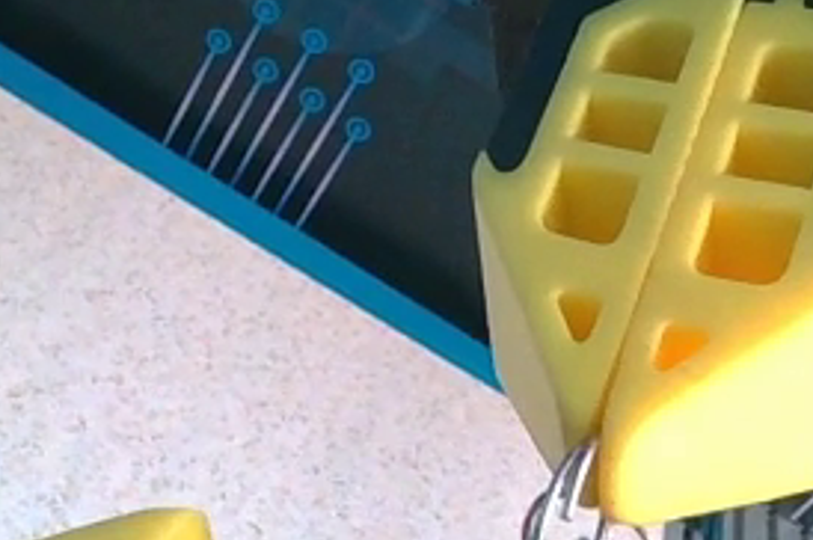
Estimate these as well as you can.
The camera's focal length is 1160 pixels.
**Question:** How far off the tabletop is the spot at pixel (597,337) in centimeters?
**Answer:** Around 43.5 centimetres

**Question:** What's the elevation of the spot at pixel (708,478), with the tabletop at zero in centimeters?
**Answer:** Around 43.0 centimetres

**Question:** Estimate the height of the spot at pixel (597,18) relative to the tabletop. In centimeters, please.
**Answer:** Around 45.0 centimetres

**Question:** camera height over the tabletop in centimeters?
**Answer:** Around 50.3 centimetres

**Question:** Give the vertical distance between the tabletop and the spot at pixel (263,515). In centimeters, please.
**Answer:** Around 0.0 centimetres

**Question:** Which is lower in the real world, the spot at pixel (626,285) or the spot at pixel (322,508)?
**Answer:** The spot at pixel (322,508)

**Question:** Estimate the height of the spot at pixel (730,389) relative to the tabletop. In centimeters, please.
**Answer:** Around 44.1 centimetres

